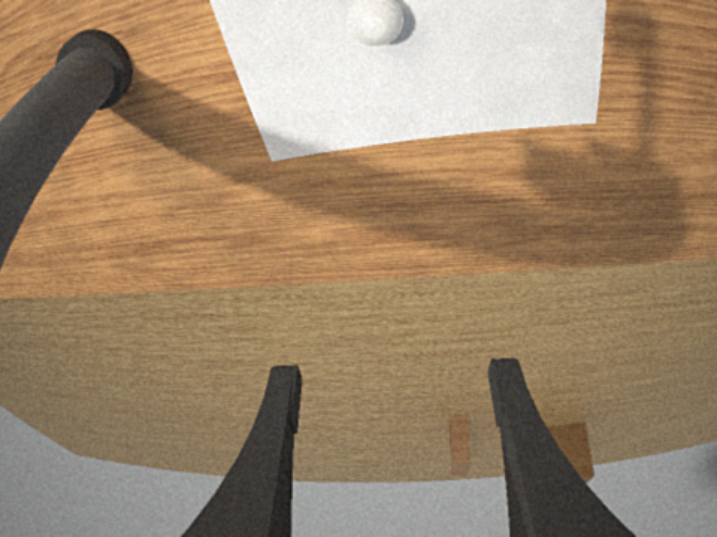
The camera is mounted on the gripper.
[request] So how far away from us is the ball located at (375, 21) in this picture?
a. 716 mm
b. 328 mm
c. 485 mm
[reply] b.
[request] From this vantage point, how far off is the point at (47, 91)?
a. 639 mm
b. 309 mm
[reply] b.
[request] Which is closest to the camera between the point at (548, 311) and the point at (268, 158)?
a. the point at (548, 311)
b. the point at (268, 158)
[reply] b.
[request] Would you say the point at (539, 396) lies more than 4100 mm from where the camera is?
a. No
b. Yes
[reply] a.
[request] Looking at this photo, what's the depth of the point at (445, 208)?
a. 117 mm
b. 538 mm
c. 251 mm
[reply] b.
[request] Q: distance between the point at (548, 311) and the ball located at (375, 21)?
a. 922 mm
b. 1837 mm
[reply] b.
